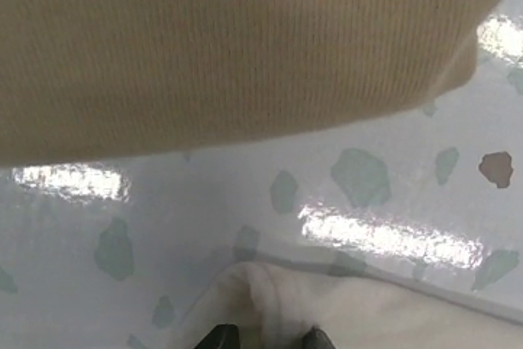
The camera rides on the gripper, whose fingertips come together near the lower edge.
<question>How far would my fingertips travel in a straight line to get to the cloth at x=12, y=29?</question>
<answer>~0.099 meters</answer>
